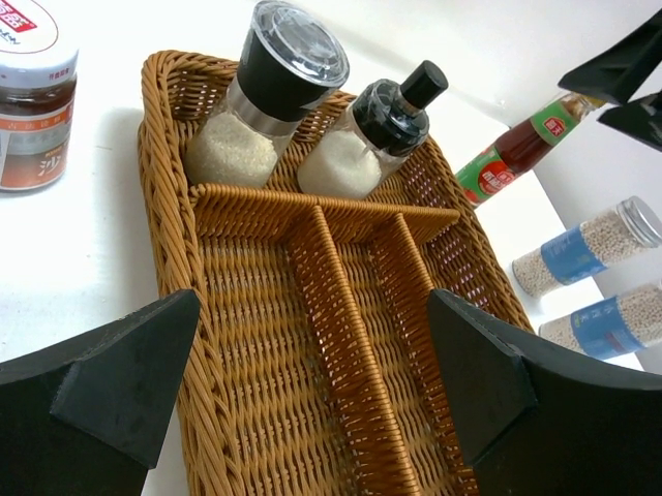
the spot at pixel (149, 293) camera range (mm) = 251
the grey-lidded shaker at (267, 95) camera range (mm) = 229
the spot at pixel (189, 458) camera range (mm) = 207
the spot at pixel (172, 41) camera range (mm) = 380
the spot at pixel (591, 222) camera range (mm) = 448
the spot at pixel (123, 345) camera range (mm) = 97
